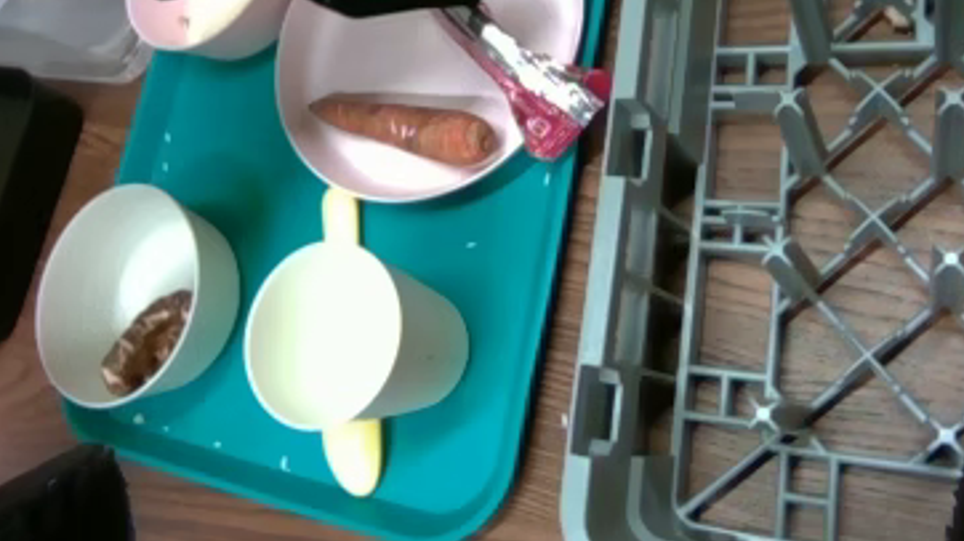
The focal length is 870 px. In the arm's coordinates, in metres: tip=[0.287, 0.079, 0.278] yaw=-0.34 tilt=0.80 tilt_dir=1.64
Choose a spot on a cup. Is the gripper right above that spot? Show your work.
Cup: at (352, 334)
Where the gripper would land: (802, 454)
Gap right in the image ≈ -0.172 m
Gap up in the image ≈ 0.045 m
Image right, in the arm's axes = (cos(yaw), sin(yaw)) = (cos(-0.34), sin(-0.34)) = (0.943, -0.333)
Image up, in the arm's axes = (-sin(yaw), cos(yaw)) = (0.333, 0.943)
Move = gap right × image right + gap up × image up = -0.172 × (0.943, -0.333) + 0.045 × (0.333, 0.943) = (-0.147, 0.100) m
New position = tip + move = (0.287, 0.079) + (-0.147, 0.100) = (0.140, 0.179) m
Distance to move = √((-0.147)² + 0.100²) = 0.178 m
Lined up (within 0.02 m)? 0.178 ≥ 0.02, so no
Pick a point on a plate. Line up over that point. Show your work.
Plate: at (390, 59)
Where the gripper would land: (802, 454)
Gap right in the image ≈ -0.209 m
Gap up in the image ≈ 0.206 m
Image right, in the arm's axes = (cos(yaw), sin(yaw)) = (cos(-0.34), sin(-0.34)) = (0.943, -0.333)
Image up, in the arm's axes = (-sin(yaw), cos(yaw)) = (0.333, 0.943)
Move = gap right × image right + gap up × image up = -0.209 × (0.943, -0.333) + 0.206 × (0.333, 0.943) = (-0.128, 0.264) m
New position = tip + move = (0.287, 0.079) + (-0.128, 0.264) = (0.159, 0.343) m
Distance to move = √((-0.128)² + 0.264²) = 0.293 m
Already lined up (within 0.02 m)? 0.293 ≥ 0.02, so no
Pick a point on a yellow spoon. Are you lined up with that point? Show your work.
Yellow spoon: at (352, 449)
Where the gripper would land: (802, 454)
Gap right in the image ≈ -0.212 m
Gap up in the image ≈ -0.002 m
Image right, in the arm's axes = (cos(yaw), sin(yaw)) = (cos(-0.34), sin(-0.34)) = (0.943, -0.333)
Image up, in the arm's axes = (-sin(yaw), cos(yaw)) = (0.333, 0.943)
Move = gap right × image right + gap up × image up = -0.212 × (0.943, -0.333) + (-0.002) × (0.333, 0.943) = (-0.201, 0.069) m
New position = tip + move = (0.287, 0.079) + (-0.201, 0.069) = (0.086, 0.148) m
Distance to move = √((-0.201)² + 0.069²) = 0.213 m
Lined up (within 0.02 m)? 0.213 ≥ 0.02, so no
